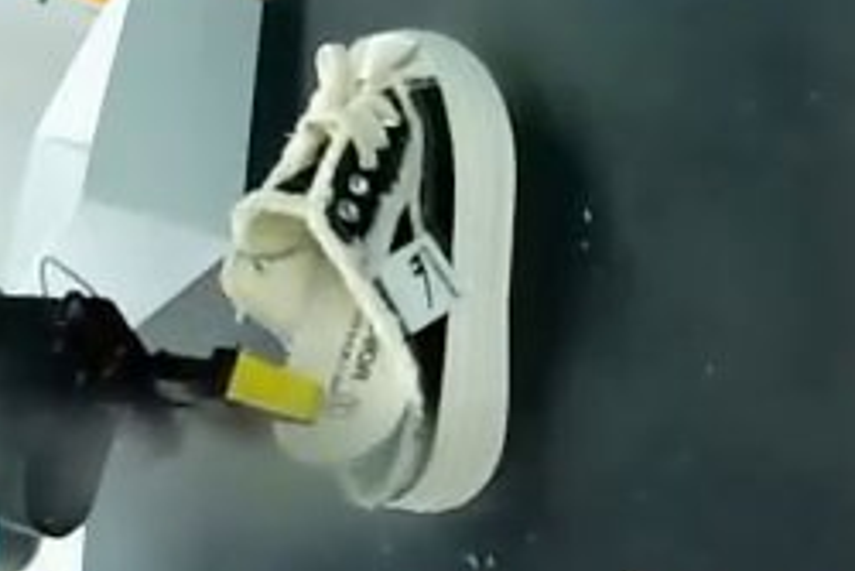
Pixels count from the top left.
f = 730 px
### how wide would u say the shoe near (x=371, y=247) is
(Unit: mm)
Approximately 135 mm.

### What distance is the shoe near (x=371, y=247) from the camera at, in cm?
About 30.9 cm from the camera.

